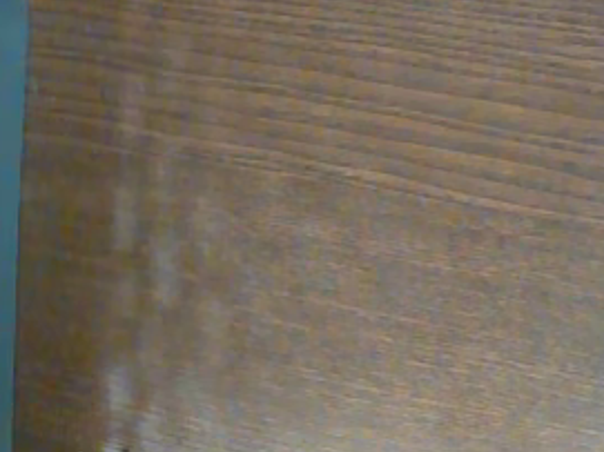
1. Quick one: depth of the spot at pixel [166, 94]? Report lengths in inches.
about 10.8in
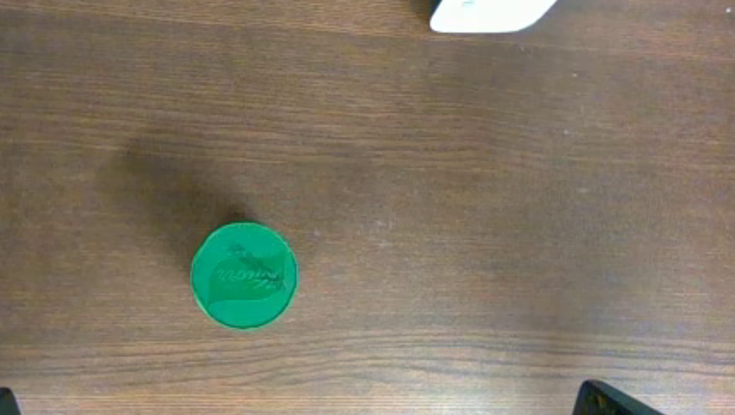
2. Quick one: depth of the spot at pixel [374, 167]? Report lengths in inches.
about 17.5in
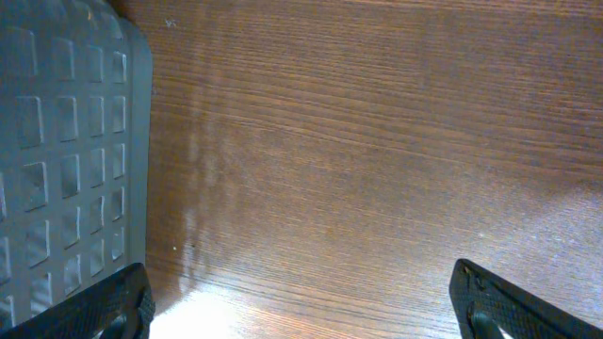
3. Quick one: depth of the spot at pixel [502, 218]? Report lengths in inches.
about 9.2in
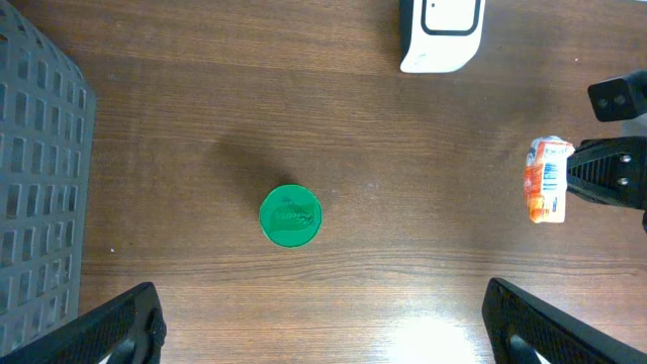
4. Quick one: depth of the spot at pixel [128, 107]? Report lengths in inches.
about 15.7in
